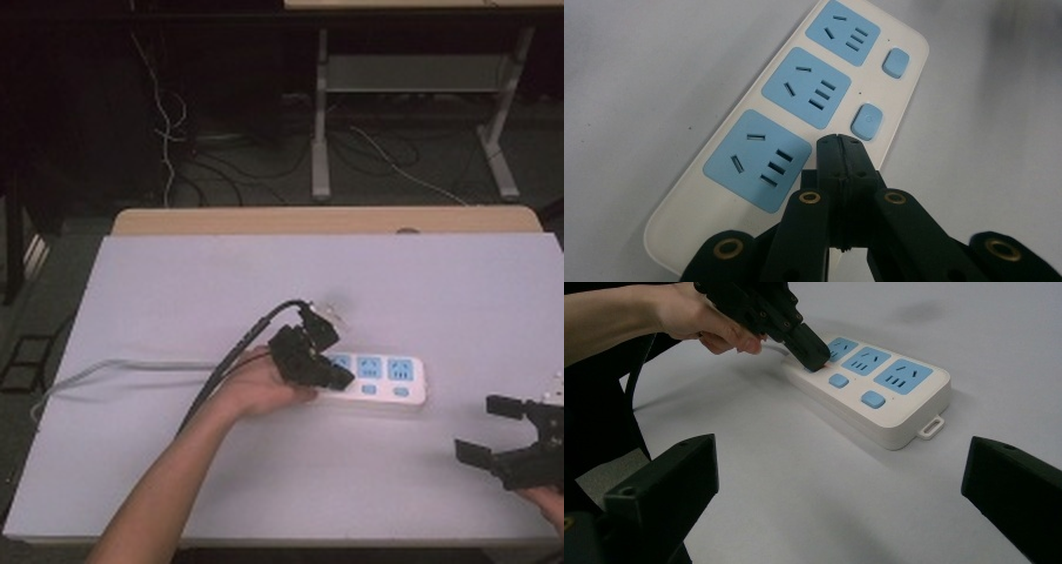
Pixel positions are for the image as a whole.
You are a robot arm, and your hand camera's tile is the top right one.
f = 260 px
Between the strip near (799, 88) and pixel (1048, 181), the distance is 7.2 inches.
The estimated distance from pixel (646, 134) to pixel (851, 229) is 4.5 inches.
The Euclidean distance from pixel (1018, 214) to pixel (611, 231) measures 8.8 inches.
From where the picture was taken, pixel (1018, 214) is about 6.3 inches away.
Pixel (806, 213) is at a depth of 2.5 inches.
